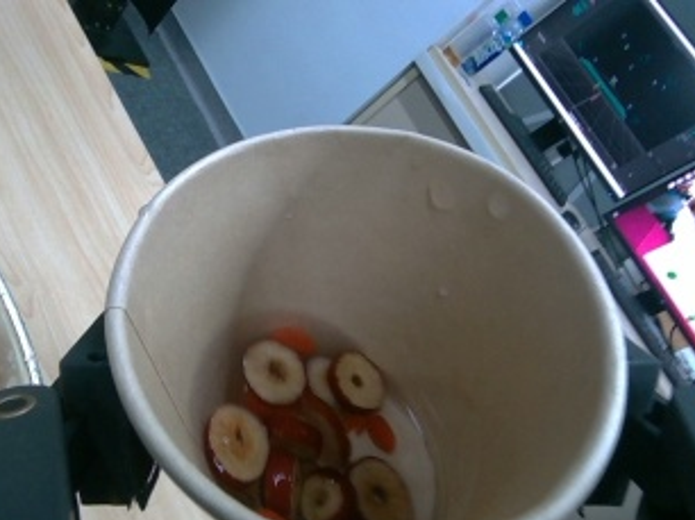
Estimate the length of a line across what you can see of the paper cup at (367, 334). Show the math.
True size: about 7.2 cm
Endpoints: (107, 334), (621, 334)
Size in pixels = 621 - 107 = 514 px
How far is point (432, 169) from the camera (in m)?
0.10
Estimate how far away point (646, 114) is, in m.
1.41
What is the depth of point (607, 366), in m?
0.07
